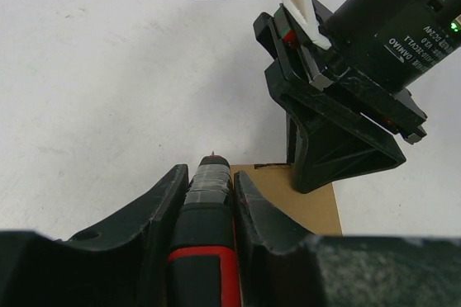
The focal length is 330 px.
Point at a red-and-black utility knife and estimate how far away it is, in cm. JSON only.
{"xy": [203, 298], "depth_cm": 7.2}
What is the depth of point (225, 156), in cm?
30.4
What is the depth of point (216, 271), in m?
0.078
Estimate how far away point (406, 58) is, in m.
0.150
